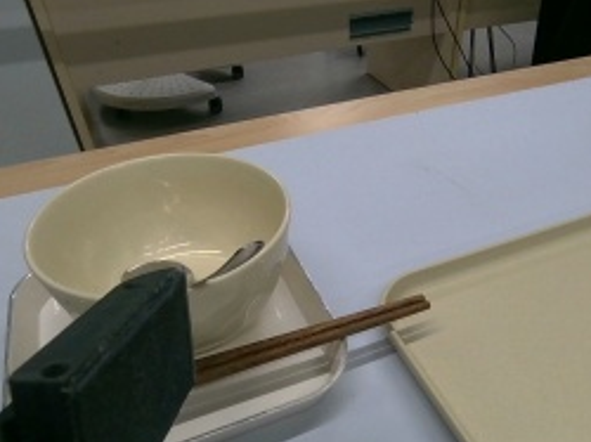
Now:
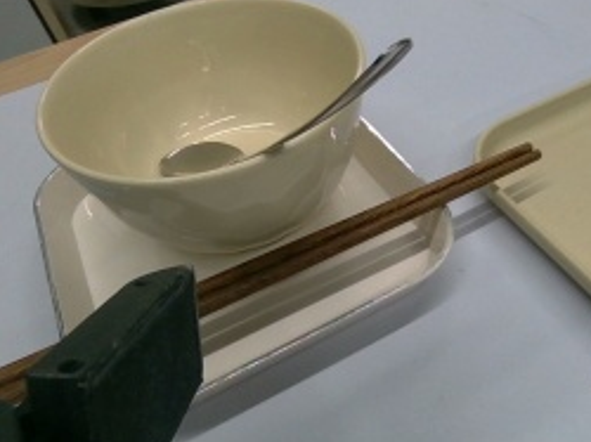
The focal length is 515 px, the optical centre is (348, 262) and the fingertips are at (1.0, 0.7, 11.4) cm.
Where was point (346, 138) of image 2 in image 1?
[264, 276]
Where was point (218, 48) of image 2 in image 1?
[184, 189]
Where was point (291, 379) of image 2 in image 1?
out of view
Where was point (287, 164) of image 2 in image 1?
[211, 294]
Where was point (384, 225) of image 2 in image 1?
[290, 349]
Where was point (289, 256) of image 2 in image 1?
[207, 366]
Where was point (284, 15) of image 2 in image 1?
[236, 171]
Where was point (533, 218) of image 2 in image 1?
[416, 358]
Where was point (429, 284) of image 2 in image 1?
[323, 403]
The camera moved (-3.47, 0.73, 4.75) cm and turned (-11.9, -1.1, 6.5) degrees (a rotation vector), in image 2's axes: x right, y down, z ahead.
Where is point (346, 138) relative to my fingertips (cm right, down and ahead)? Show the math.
Same point in image 1: (264, 276)
Lens distortion: small
Corrected for the turn = (264, 276) rotated by (11.9, 1.1, -6.5) degrees = (269, 177)
Disparity in x = 269 - 346 = -77 px
Pixels from centre = 269 - 348 = -79 px
Depth = (focal length × move right - pixels from centre × move ahead) / disparity = (515 × (-3.47) - (-79) × 4.75) / (-77) = (-1787.05 - (-375.25)) / (-77) = -1411.8 / (-77) = 18.3 cm
Right of the camera = (x - centre x) × depth / focal length = (346 - 348) × 18.3 / 515 = -0.1 cm
Down from the camera = (y - centre y) × depth / focal length = (138 - 262) × 18.3 / 515 = -4.4 cm
Offset = (right, down, depth) - fingertips = (-0.1, -4.4, 18.3) - (1.0, 0.7, 11.4) = (-1.1, -5.1, 6.9) cm
Between the fingers? no
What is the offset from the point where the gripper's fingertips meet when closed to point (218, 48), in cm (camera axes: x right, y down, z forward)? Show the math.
Same point in image 1: (184, 189)
Lens distortion: small
Corrected for the turn = (184, 189) rotated by (11.9, 1.1, -6.5) degrees = (173, 96)
Disparity in y = 96 - 48 = 48 px
Pixels from centre = 96 - 262 = -166 px
Depth = (focal length × move down - pixels from centre × move ahead) / disparity = (515 × 0.73 - (-166) × 4.75) / 48 = (375.95 - (-788.5)) / 48 = 1164.45 / 48 = 24.3 cm
Right of the camera = (x - centre x) × depth / focal length = (218 - 348) × 24.3 / 515 = -6.1 cm
Down from the camera = (y - centre y) × depth / focal length = (48 - 262) × 24.3 / 515 = -10.1 cm
Offset = (right, down, depth) - fingertips = (-6.1, -10.1, 24.3) - (1.0, 0.7, 11.4) = (-7.1, -10.8, 12.9) cm
Between the fingers? no
